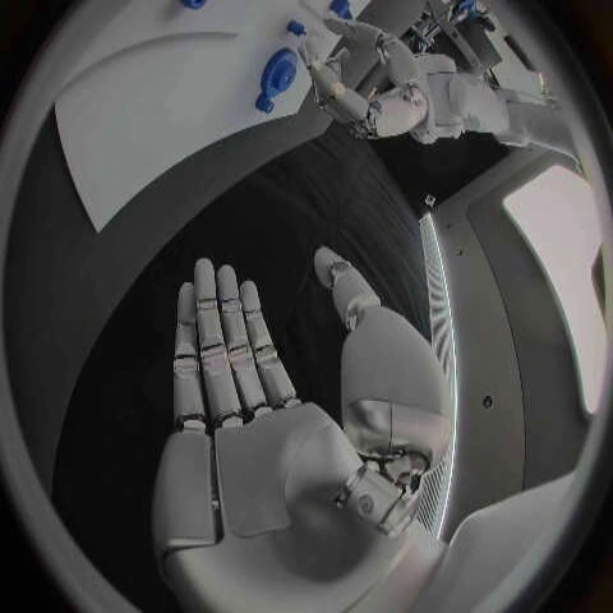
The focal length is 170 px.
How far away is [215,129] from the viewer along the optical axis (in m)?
0.146

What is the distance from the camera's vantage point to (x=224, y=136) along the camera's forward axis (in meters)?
0.169

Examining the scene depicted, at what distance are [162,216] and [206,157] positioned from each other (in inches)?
3.29

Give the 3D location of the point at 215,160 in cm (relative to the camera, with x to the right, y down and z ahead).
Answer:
(-12.8, -16.8, 19.4)

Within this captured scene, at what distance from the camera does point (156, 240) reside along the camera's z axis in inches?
7.14

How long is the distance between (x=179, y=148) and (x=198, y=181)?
0.256 feet

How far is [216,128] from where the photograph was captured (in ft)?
0.481

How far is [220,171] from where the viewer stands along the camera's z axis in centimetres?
22.9

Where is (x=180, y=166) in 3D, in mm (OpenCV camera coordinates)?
(-140, -127, 141)

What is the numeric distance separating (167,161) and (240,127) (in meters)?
0.120

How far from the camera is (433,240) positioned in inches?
78.05

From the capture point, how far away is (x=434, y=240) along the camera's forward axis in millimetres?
1964

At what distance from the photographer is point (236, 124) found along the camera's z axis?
0.173m

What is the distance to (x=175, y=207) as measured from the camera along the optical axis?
7.14 inches

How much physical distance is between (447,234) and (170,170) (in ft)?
8.799

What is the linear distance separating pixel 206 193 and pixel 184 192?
6.0cm

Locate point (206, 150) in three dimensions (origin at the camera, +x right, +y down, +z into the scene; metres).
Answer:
(-0.122, -0.156, 0.161)
